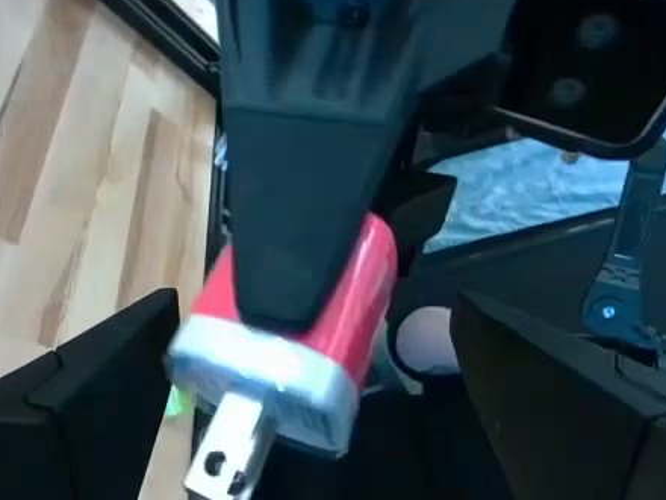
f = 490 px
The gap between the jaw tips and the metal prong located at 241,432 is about 4 centimeters.
